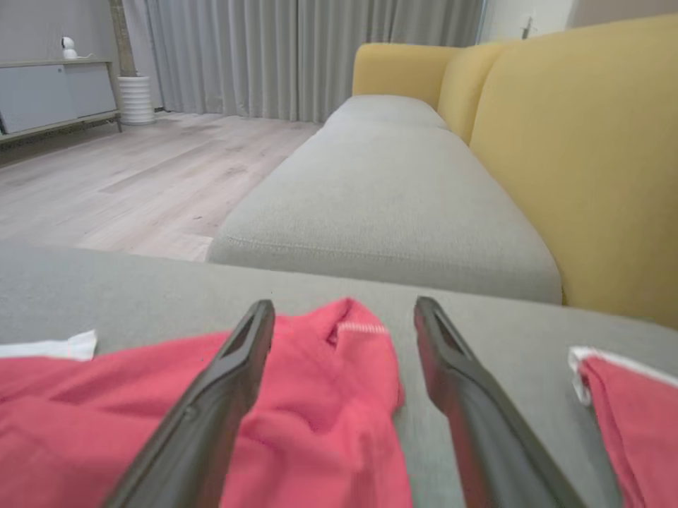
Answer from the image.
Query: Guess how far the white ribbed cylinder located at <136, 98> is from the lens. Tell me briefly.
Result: The z-distance from the camera to the white ribbed cylinder located at <136, 98> is 285.9 centimetres.
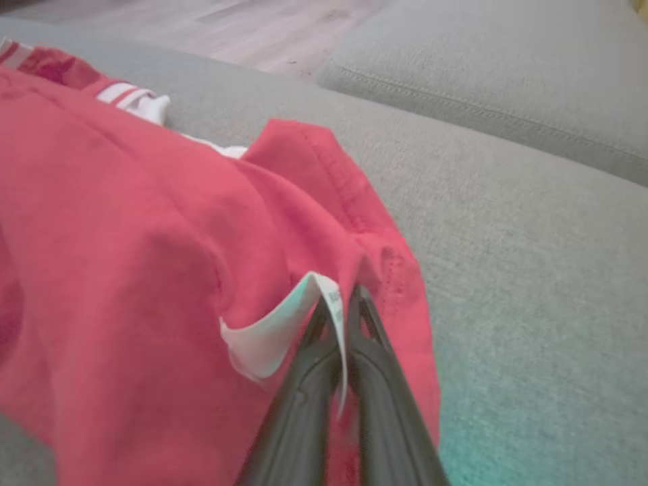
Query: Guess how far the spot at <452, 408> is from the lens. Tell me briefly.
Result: The z-distance from the camera to the spot at <452, 408> is 10.8 centimetres.
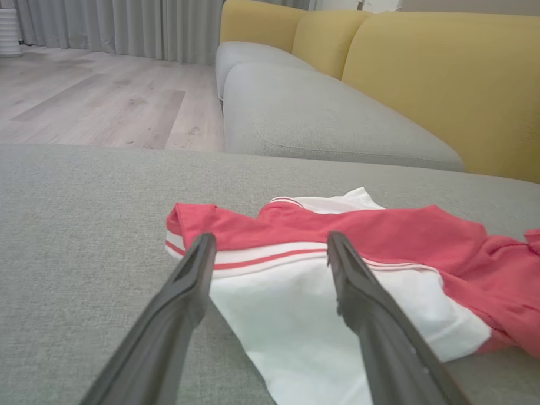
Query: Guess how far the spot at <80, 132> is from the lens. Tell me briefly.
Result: The z-distance from the camera to the spot at <80, 132> is 130.3 centimetres.
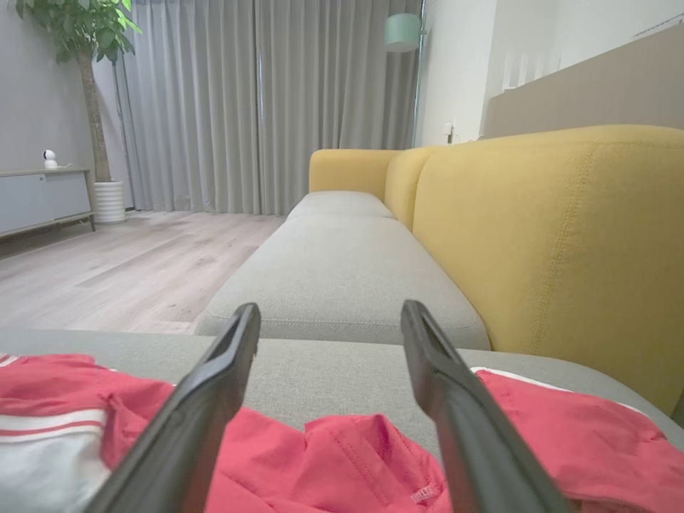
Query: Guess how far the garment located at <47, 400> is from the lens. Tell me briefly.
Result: The z-distance from the camera to the garment located at <47, 400> is 21.5 centimetres.
